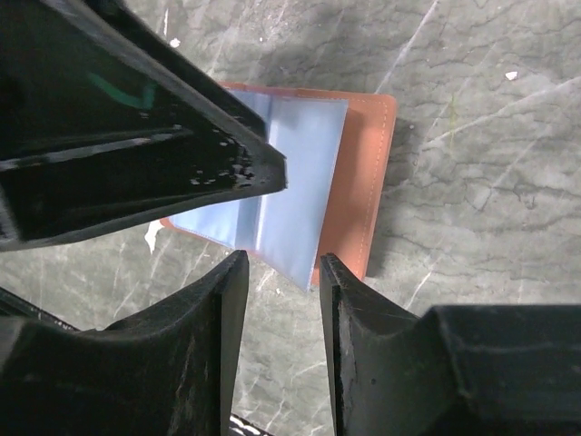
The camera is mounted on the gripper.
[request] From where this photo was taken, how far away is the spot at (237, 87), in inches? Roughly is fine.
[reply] Around 9 in.
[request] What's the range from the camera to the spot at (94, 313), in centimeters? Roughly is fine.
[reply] Around 32 cm.
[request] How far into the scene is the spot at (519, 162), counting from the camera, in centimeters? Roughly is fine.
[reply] Around 17 cm.
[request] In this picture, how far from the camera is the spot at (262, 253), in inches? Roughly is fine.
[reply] Around 9 in.
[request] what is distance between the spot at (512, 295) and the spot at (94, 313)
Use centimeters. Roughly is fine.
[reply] Around 33 cm.
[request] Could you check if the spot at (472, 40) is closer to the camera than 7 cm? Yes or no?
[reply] No.
